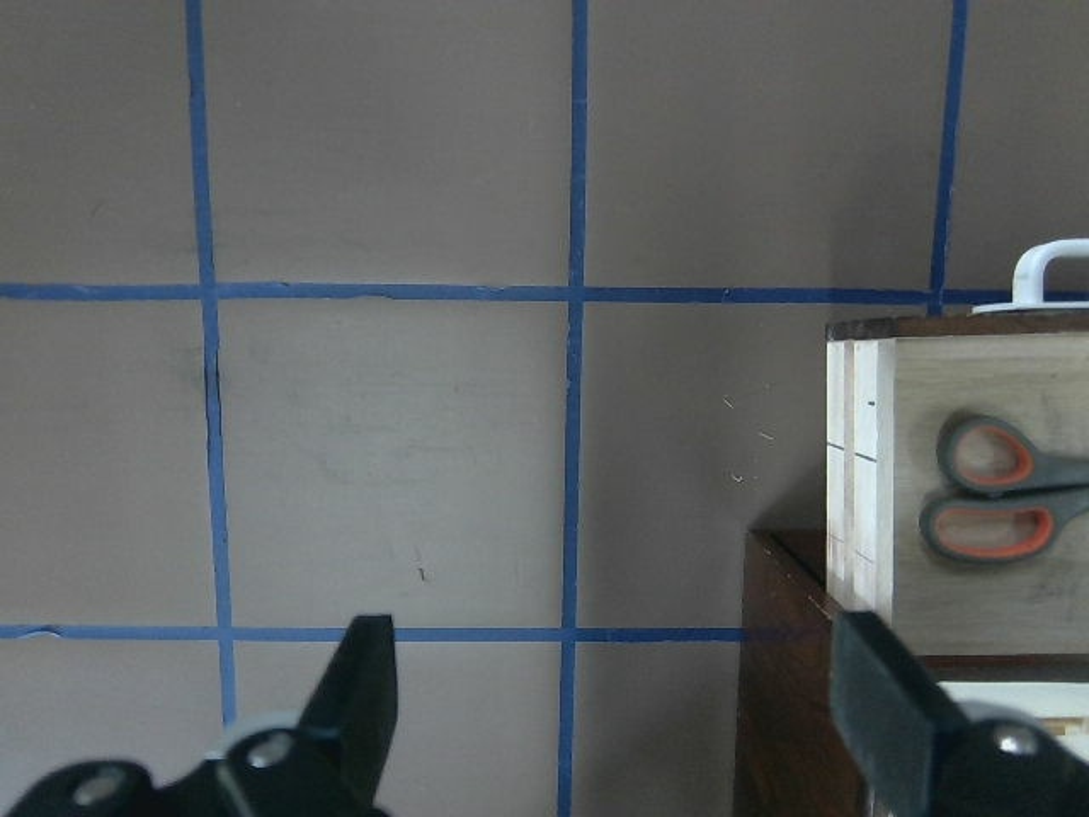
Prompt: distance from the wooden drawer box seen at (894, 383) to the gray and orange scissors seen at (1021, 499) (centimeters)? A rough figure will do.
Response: Roughly 11 cm.

